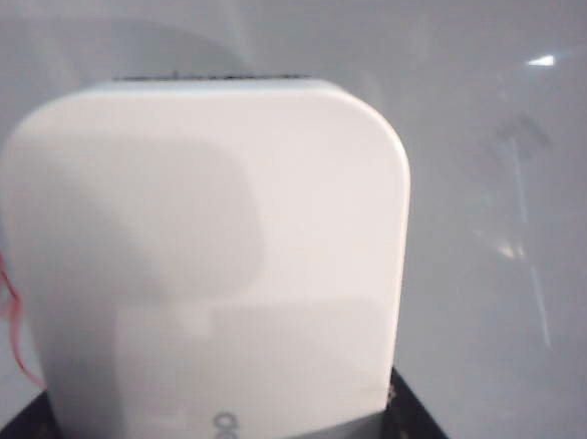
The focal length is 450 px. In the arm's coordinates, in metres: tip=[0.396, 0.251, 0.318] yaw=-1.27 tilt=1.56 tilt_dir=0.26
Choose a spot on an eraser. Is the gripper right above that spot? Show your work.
Eraser: pixel (213, 249)
Going straight down, the gripper lands at: (235, 374)
Offset right in the picture: about -0.032 m
Offset up in the picture: about 0.001 m
Picture right, in the arm's axes = (cos(yaw), sin(yaw)) = (cos(-1.27), sin(-1.27)) = (0.296, -0.955)
Picture up, in the arm's axes = (-sin(yaw), cos(yaw)) = (0.955, 0.296)
Move = offset right * picture right + offset up * picture up = -0.032 * (0.296, -0.955) + 0.001 * (0.955, 0.296) = (-0.009, 0.031) m
Goal = tip + move = (0.396, 0.251) + (-0.009, 0.031) = (0.387, 0.282) m
Length of the move = sqrt((-0.009)^2 + 0.031^2) = 0.032 m
Lined up (within 0.02 m)? 0.032 >= 0.02, so no
